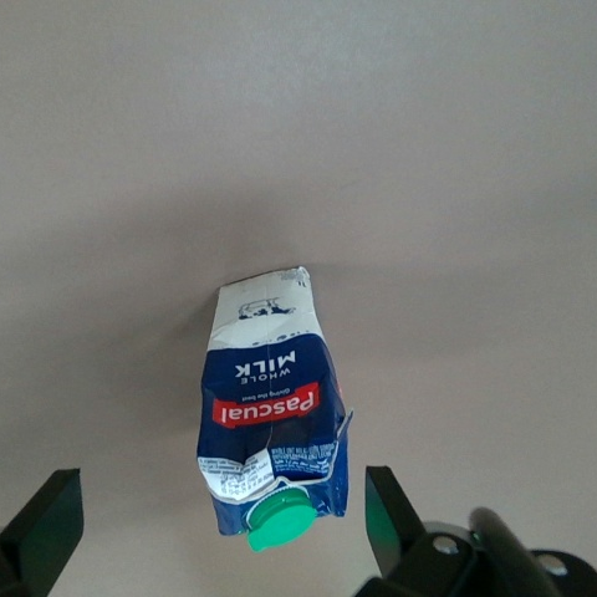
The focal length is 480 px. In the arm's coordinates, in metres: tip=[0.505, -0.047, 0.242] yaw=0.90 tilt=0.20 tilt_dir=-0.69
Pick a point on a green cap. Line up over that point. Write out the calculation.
Green cap: pixel (284, 515)
Where the gripper would land: (238, 296)
Offset right in the picture ~ 0.024 m
Offset up in the picture ~ -0.058 m
Picture right, in the arm's axes = (cos(yaw), sin(yaw)) = (cos(0.90), sin(0.90)) = (0.622, 0.783)
Picture up, in the arm's axes = (-sin(yaw), cos(yaw)) = (-0.783, 0.622)
Move = offset right * picture right + offset up * picture up = 0.024 * (0.622, 0.783) + (-0.058) * (-0.783, 0.622) = (0.060, -0.017) m
Target = tip + move = (0.505, -0.047) + (0.060, -0.017) = (0.565, -0.064) m
Distance to move = sqrt(0.060**2 + (-0.017)**2) = 0.062 m
Lined up already (within 0.02 m)? 0.062 >= 0.02, so no
